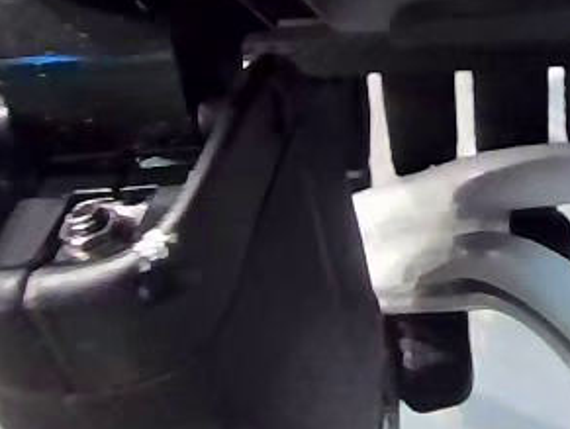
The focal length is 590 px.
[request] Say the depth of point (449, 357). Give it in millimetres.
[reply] 114 mm.
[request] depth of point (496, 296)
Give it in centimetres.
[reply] 9.8 cm.
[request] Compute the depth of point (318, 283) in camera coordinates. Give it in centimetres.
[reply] 6.9 cm.
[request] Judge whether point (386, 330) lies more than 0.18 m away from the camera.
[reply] No.
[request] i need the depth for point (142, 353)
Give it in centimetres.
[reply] 5.1 cm.
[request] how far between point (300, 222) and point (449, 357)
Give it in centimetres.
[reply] 6.3 cm.
